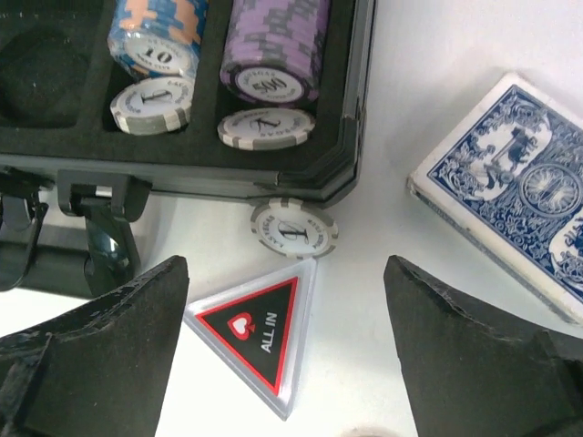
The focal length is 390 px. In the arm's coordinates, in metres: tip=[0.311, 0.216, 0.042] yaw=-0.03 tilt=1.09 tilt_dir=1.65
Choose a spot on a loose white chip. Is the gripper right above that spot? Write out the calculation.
Loose white chip: at (293, 228)
Where the gripper would land: (302, 268)
Gap right in the image ≈ -0.001 m
Gap up in the image ≈ 0.016 m
Image right, in the arm's axes = (cos(yaw), sin(yaw)) = (cos(-0.03), sin(-0.03)) = (1.000, -0.030)
Image up, in the arm's axes = (-sin(yaw), cos(yaw)) = (0.030, 1.000)
Move = gap right × image right + gap up × image up = -0.001 × (1.000, -0.030) + 0.016 × (0.030, 1.000) = (-0.001, 0.016) m
Goal = tip + move = (0.311, 0.216) + (-0.001, 0.016) = (0.310, 0.232) m
Distance to move = √((-0.001)² + 0.016²) = 0.016 m
Lined up (within 0.02 m)? 0.016 < 0.02, so yes
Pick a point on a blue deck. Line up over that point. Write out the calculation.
Blue deck: at (539, 190)
Where the gripper would land: (302, 268)
Gap right in the image ≈ 0.099 m
Gap up in the image ≈ 0.028 m
Image right, in the arm's axes = (cos(yaw), sin(yaw)) = (cos(-0.03), sin(-0.03)) = (1.000, -0.030)
Image up, in the arm's axes = (-sin(yaw), cos(yaw)) = (0.030, 1.000)
Move = gap right × image right + gap up × image up = 0.099 × (1.000, -0.030) + 0.028 × (0.030, 1.000) = (0.100, 0.025) m
Goal = tip + move = (0.311, 0.216) + (0.100, 0.025) = (0.411, 0.241) m
Distance to move = √(0.100² + 0.025²) = 0.103 m
Lined up already (within 0.02 m)? 0.103 ≥ 0.02, so no
